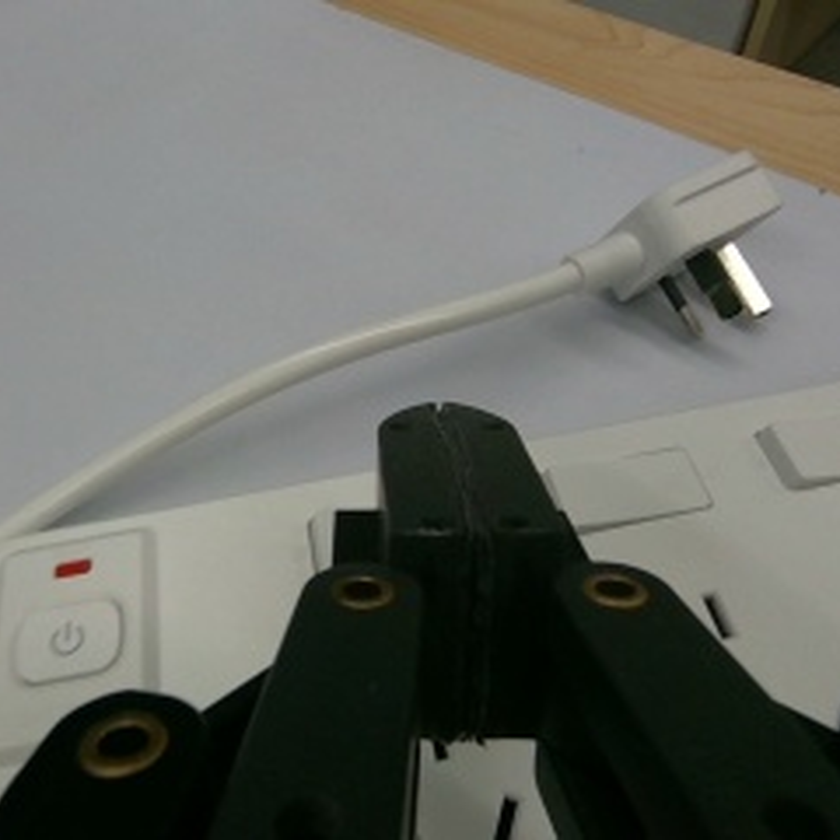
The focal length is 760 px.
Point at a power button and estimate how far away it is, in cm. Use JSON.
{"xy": [68, 649], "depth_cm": 12.8}
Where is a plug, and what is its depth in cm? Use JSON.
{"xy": [670, 243], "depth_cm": 17.7}
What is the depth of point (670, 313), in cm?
20.2
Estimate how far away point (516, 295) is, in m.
0.177
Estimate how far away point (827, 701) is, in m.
0.118
